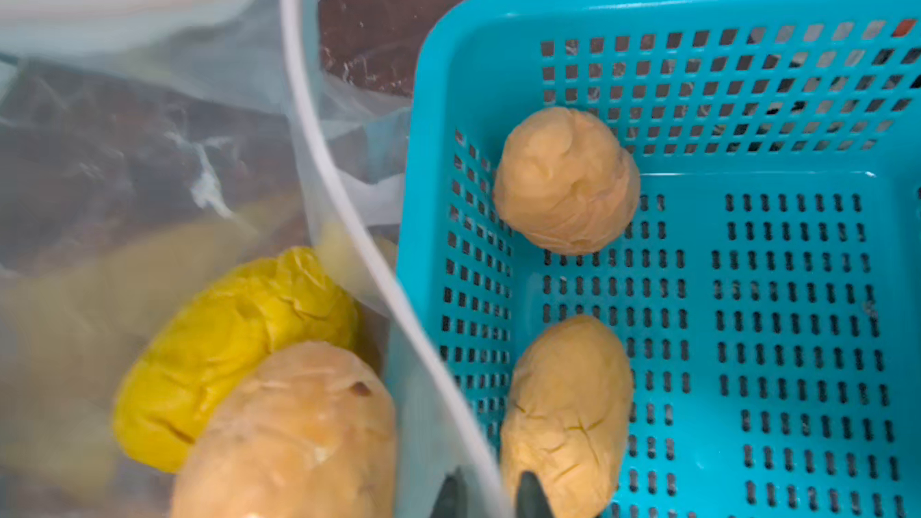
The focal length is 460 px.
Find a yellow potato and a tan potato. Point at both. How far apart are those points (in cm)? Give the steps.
Yellow potato: pixel (564, 178), depth ≈ 19.8 cm
Tan potato: pixel (569, 400), depth ≈ 19.2 cm
Difference across the image ≈ 8.7 cm
Depth difference = 19.8 - 19.2 = 0.6 cm
Distance = sqrt(difference across the image^2 + depth difference^2) = sqrt(8.7^2 + 0.6^2) = 8.7 cm
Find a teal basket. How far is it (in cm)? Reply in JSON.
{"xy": [870, 289], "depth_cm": 23.8}
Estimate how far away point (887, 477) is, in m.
0.21
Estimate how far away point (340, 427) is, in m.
0.12
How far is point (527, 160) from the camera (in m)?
0.20
